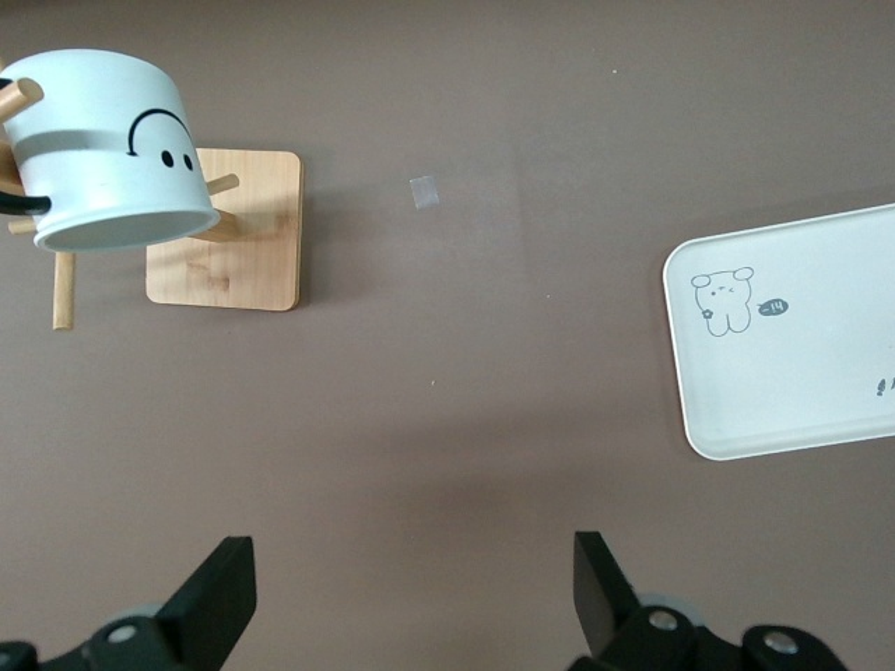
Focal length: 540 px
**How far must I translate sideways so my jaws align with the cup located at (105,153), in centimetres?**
16 cm to the left

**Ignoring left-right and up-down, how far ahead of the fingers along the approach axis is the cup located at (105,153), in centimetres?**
approx. 12 cm

